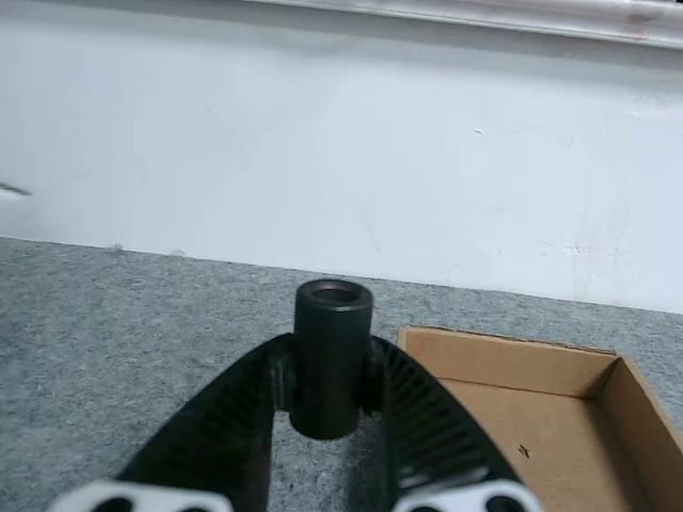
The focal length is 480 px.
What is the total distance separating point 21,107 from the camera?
16.88 inches

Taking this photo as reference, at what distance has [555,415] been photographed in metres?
0.324

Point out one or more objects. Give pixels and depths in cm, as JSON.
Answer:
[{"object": "white wall", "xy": [342, 139], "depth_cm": 43.0}, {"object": "upright black sleeve", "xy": [334, 352], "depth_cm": 12.1}, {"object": "cardboard box", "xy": [512, 368], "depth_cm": 33.5}]

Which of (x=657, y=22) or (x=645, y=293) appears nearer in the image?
(x=657, y=22)

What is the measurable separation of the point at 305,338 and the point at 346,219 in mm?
345

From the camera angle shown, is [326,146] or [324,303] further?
[326,146]

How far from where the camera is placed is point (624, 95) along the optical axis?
1.327 ft

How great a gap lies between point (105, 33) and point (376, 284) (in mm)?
320

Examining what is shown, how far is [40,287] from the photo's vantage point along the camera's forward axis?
40.7cm

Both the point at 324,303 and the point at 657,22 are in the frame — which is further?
the point at 657,22

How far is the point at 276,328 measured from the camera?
1.271 feet

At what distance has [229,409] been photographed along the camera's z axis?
97mm

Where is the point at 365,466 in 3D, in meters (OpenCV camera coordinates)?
(0.007, 0.119, 0.273)

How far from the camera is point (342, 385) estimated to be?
0.124m

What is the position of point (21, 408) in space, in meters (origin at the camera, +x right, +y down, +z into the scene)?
(-0.197, 0.090, 0.286)

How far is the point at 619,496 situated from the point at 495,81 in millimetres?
313

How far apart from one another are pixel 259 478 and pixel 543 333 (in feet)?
1.267

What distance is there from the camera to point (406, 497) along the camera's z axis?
7.4 centimetres
